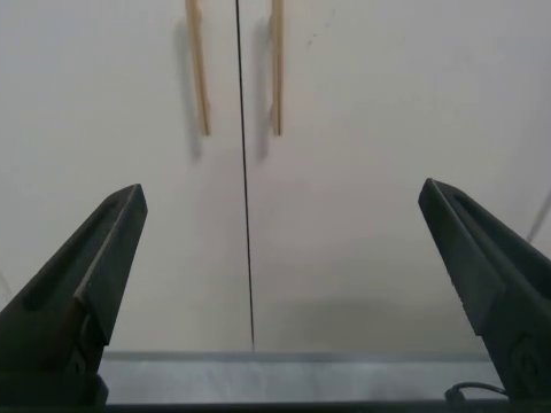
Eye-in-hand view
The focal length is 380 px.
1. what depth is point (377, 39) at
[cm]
38.1
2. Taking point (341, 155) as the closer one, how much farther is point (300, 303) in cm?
16.6
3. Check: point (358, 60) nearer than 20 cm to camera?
no
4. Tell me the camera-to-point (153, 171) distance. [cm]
46.3
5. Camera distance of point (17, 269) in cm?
55.7
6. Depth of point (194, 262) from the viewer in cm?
56.0
